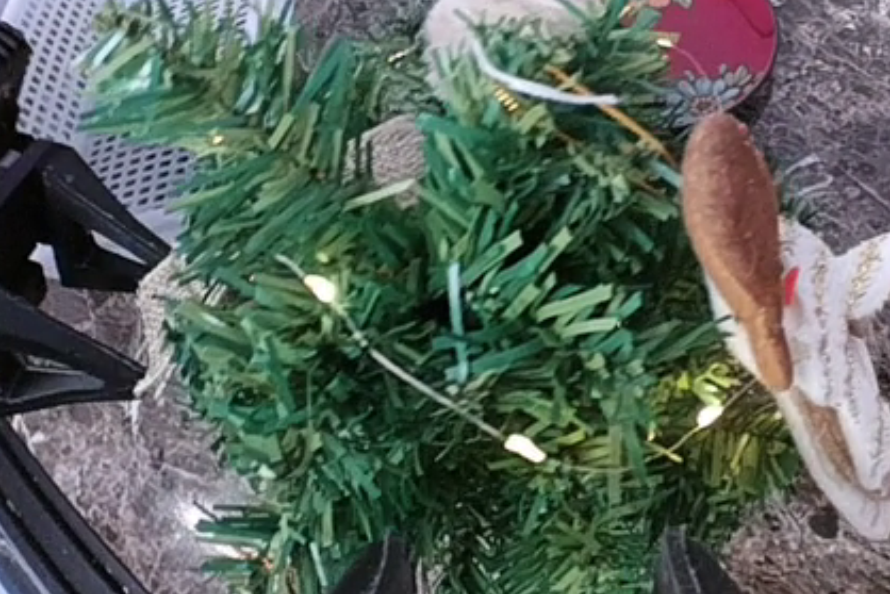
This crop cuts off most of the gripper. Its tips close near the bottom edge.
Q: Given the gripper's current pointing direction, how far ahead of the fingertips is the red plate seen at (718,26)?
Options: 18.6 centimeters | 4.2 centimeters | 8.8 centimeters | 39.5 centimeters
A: 39.5 centimeters
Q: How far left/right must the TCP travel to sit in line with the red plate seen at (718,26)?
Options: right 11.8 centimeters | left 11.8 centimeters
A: right 11.8 centimeters
